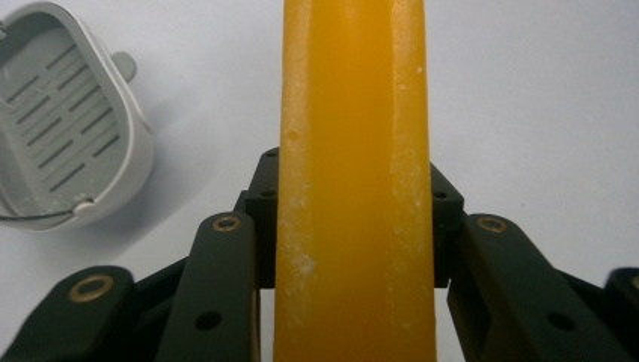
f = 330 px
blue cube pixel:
no blue cube in view
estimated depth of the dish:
182 mm
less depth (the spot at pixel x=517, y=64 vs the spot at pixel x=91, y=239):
the spot at pixel x=91, y=239
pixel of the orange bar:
x=354, y=189
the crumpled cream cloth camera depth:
no crumpled cream cloth in view
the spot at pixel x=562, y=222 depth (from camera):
207 mm
